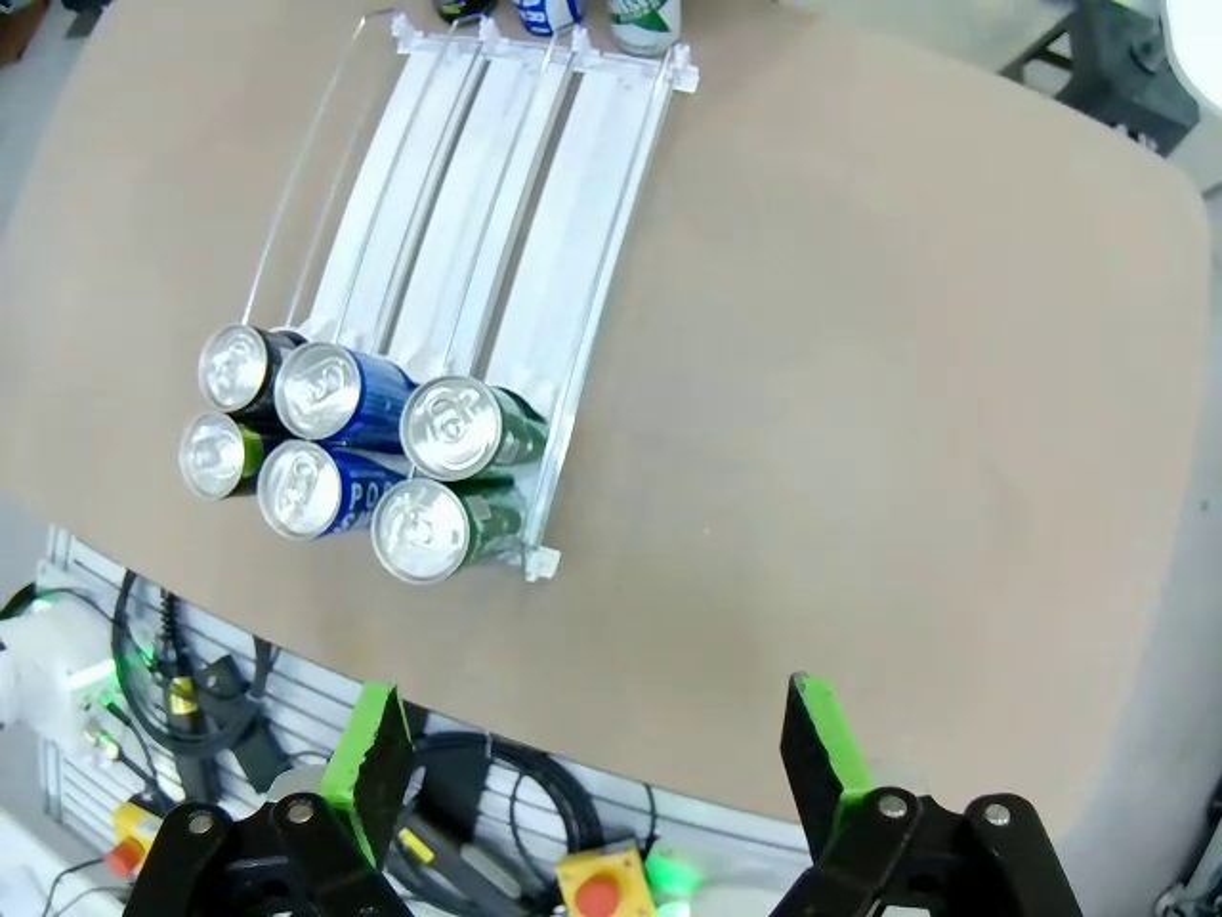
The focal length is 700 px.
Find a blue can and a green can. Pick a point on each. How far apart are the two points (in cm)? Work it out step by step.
Blue can: at (340, 396), depth ≈ 33.4 cm
Green can: at (464, 428), depth ≈ 32.8 cm
Difference in the image plane ≈ 7.0 cm
Depth difference = 33.4 - 32.8 = 0.6 cm
Distance = √(difference in the image plane² + depth difference²) = √(7.0² + 0.6²) = 7.0 cm
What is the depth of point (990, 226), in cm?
43.3
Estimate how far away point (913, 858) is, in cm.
8.2
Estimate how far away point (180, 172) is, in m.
0.502
